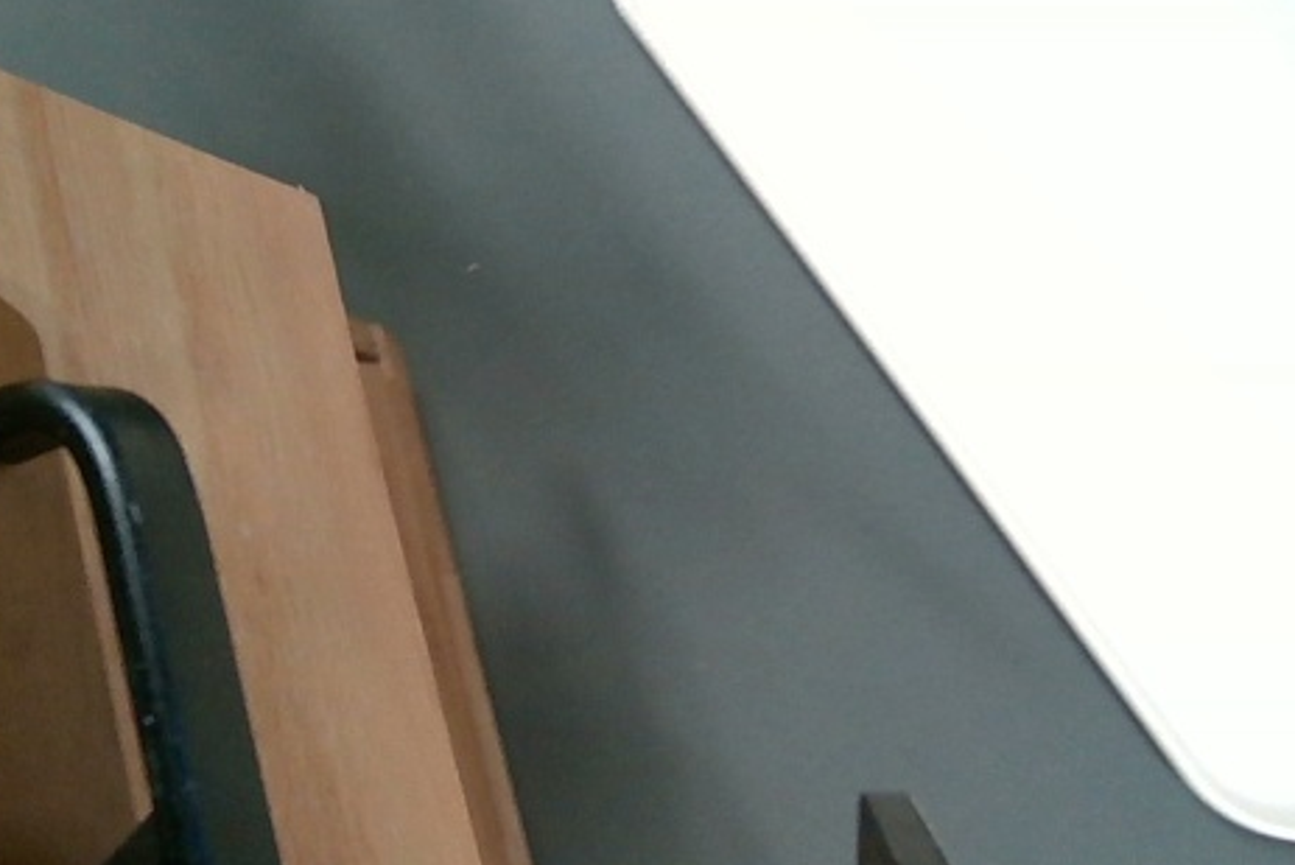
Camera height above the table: 0.38 m.
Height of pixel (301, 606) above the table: 0.19 m.
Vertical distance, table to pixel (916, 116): 0.00 m.
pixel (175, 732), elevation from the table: 0.28 m.
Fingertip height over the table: 0.24 m.
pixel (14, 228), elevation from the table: 0.24 m.
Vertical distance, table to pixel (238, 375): 0.19 m.
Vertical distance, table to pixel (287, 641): 0.20 m.
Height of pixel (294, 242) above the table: 0.16 m.
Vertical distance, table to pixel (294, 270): 0.16 m.
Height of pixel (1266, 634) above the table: 0.00 m.
